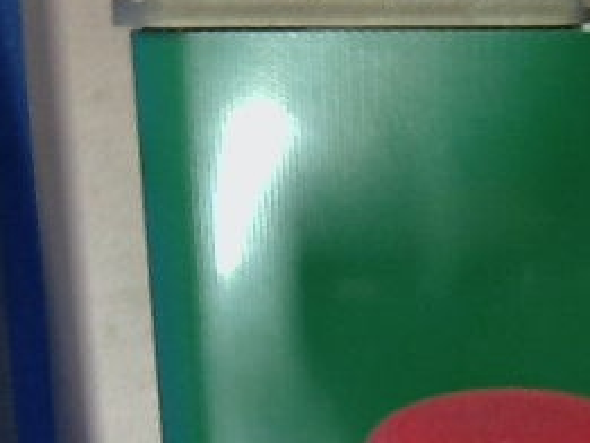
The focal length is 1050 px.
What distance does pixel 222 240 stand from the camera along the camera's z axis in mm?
194

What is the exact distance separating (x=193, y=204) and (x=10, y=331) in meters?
0.106

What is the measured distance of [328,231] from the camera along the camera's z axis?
19.1 cm

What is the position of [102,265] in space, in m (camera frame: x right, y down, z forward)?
(-0.047, 0.011, 0.272)

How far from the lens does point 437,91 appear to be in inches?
7.20

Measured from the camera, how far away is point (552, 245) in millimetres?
186

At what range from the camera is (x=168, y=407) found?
0.205m

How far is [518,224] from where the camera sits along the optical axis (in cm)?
18.6

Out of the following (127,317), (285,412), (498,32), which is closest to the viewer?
(498,32)

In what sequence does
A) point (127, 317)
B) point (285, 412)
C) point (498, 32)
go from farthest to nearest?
1. point (127, 317)
2. point (285, 412)
3. point (498, 32)

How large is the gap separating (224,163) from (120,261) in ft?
0.291

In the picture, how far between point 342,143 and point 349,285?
26mm

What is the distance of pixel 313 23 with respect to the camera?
182mm

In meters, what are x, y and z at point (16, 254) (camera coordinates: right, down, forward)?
(-0.068, 0.008, 0.275)

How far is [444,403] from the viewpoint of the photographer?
6.24 inches

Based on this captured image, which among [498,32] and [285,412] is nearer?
[498,32]

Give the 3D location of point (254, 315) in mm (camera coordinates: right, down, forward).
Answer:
(-7, 17, 196)

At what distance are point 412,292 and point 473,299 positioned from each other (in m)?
0.011

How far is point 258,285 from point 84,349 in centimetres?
9.7

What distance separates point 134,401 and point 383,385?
0.336 feet

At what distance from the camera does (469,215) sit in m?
0.187

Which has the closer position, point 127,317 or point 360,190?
point 360,190

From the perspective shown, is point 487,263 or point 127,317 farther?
point 127,317
